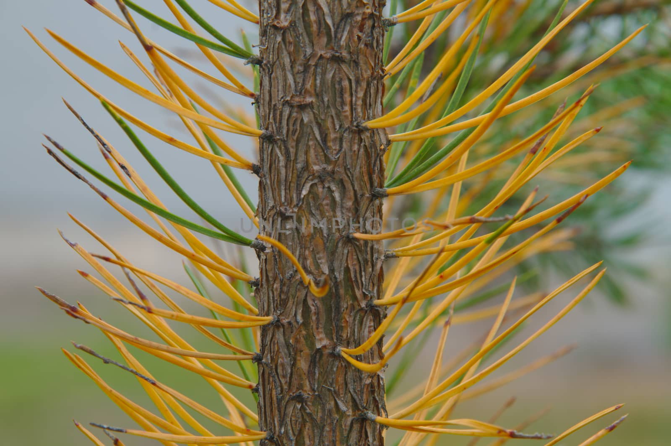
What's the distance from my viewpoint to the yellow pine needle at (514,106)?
13.8 centimeters

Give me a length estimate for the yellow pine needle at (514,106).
4.8 centimeters

